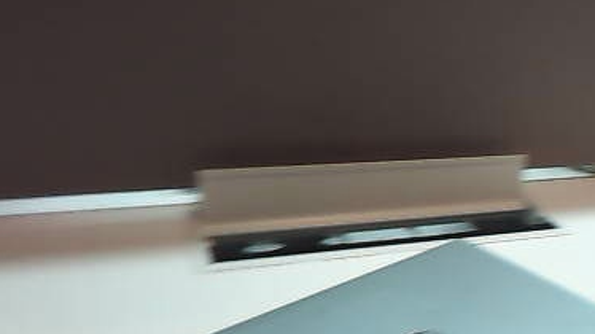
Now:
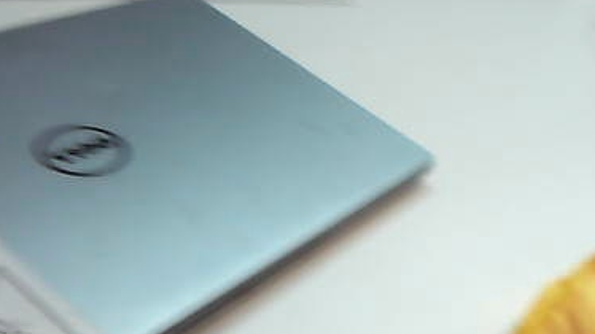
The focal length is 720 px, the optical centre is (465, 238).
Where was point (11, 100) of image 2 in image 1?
[378, 318]
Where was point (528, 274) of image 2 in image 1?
out of view
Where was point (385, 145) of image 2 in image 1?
out of view
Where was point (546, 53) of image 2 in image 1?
out of view
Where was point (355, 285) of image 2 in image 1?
out of view
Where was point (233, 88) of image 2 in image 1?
[508, 299]
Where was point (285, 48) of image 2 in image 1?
[532, 269]
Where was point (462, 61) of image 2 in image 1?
out of view
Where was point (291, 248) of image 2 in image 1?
out of view
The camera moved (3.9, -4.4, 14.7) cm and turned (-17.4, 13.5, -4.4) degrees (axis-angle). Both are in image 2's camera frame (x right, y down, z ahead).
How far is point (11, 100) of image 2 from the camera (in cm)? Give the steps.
In image 1: (378, 318)
Lens distortion: small
Corrected for the turn = (378, 318) rotated by (17.4, -13.5, 4.4) degrees = (196, 80)
Parallax in x = 196 - 11 = 185 px
Pixels from centre = 196 - 465 = -269 px
Depth = (focal length × move right - pixels from centre × move ahead) / parallax = (720 × 3.9 - (-269) × 14.7) / 185 = (2808 - (-3954.3)) / 185 = 6762.3 / 185 = 36.6 cm
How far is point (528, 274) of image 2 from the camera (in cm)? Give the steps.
In image 1: out of view, so can't triangulate
Depth ≈ 43.2 cm
